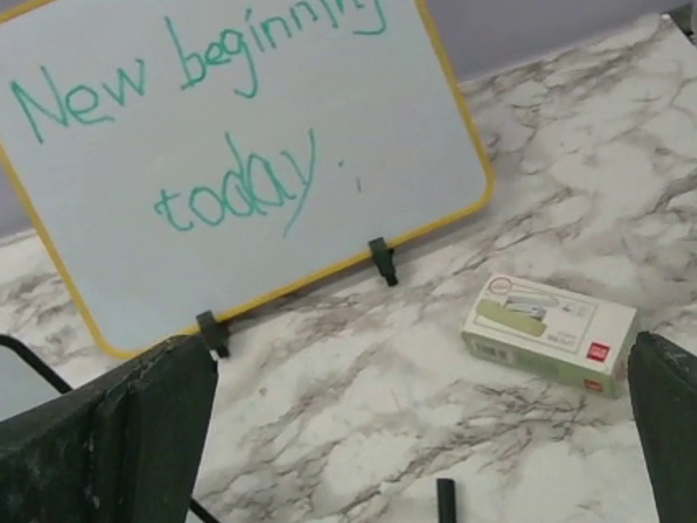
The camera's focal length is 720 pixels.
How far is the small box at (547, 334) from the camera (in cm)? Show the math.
True span ≈ 6.2 cm
Edge pixels: (536, 375), (561, 289)
Span in pixels = sqrt((561 - 536)^2 + (375 - 289)^2) = 90 px
Depth = focal length * true span / span in pixels = 720 * 6.2 / 90 = 49.6 cm
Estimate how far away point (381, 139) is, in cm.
56.9
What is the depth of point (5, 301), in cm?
69.7
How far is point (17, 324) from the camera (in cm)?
67.1
